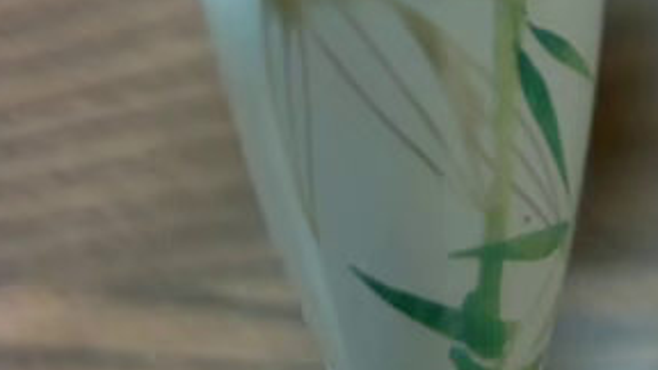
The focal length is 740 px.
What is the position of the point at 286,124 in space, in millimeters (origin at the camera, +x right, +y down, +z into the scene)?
(-4, -6, 76)

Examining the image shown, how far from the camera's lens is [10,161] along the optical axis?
142mm

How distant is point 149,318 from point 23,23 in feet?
0.180

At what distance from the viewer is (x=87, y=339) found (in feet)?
0.476

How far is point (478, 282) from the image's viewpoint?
0.243 feet

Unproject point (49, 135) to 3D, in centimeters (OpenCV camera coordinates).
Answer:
(-4.8, -0.8, 13.8)

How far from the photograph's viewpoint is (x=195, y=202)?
0.433 feet

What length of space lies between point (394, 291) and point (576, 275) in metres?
0.051

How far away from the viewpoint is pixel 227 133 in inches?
5.01

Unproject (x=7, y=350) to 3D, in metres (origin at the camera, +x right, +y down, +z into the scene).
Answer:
(-0.061, 0.032, 0.151)

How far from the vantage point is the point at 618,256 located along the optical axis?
11.1 centimetres

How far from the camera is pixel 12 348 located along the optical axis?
15.1 cm

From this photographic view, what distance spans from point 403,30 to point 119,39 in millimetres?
72

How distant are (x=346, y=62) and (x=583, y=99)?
1.85 inches

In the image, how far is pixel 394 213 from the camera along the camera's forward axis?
0.242ft

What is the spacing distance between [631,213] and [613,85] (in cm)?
2.0

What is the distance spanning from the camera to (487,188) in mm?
74

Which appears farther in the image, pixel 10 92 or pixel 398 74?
pixel 10 92

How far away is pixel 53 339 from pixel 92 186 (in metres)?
0.032
